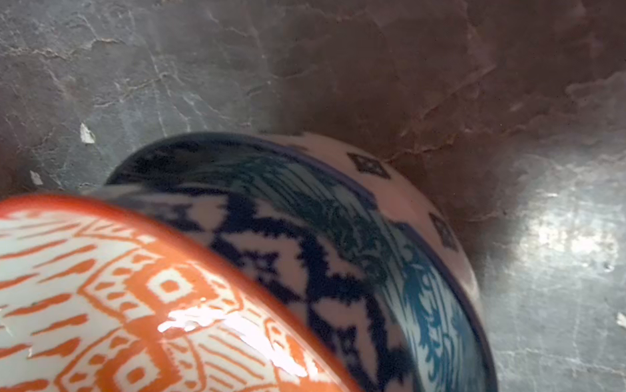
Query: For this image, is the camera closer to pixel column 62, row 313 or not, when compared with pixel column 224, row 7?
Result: yes
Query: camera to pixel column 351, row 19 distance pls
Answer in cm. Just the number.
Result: 13.5
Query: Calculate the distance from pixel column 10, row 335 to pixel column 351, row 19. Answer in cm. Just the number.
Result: 11.7
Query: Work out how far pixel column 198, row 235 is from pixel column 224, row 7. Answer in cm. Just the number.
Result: 10.4
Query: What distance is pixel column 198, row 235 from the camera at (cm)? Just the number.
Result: 7.3
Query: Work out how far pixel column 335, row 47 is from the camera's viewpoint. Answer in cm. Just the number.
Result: 14.1
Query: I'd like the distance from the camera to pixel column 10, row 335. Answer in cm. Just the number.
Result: 12.8
